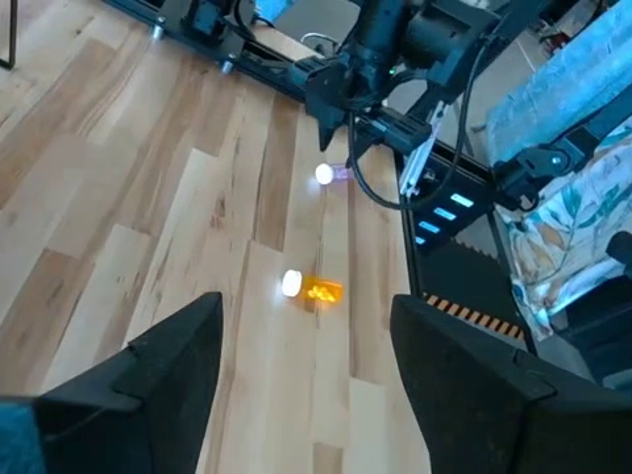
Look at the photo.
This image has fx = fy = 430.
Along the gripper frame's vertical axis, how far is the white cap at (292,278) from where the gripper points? down by 0.136 m
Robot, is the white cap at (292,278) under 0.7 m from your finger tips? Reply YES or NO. YES
